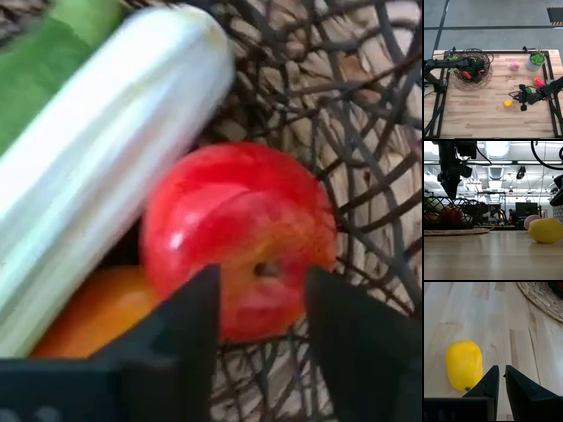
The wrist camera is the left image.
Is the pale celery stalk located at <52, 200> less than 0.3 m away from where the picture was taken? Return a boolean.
True
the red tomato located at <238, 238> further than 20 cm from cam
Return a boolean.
False
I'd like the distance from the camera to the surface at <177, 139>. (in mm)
165
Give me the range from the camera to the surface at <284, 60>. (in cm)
20.3
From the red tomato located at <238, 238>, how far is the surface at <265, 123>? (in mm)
93
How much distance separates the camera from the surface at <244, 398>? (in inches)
9.2
